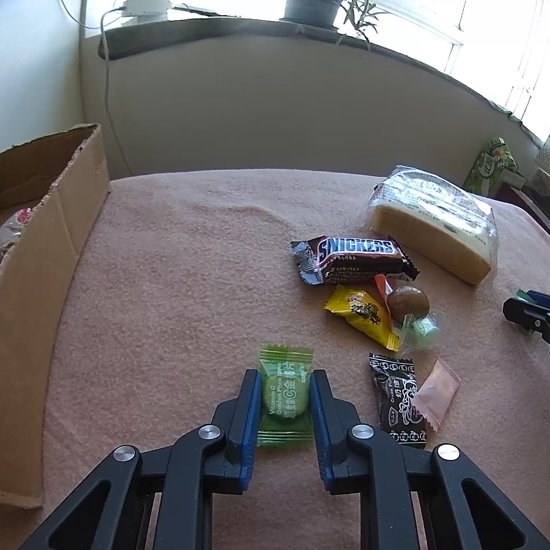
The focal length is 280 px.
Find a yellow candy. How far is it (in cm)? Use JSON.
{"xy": [363, 317], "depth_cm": 14.4}
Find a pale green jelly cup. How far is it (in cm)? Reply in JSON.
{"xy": [425, 329], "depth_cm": 13.9}
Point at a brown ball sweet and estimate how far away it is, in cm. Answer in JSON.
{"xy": [407, 301], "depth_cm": 15.0}
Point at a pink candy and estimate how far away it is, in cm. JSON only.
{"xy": [436, 391], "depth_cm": 12.4}
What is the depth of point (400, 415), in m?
0.113
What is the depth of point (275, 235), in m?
0.185
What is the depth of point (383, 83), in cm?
49.5
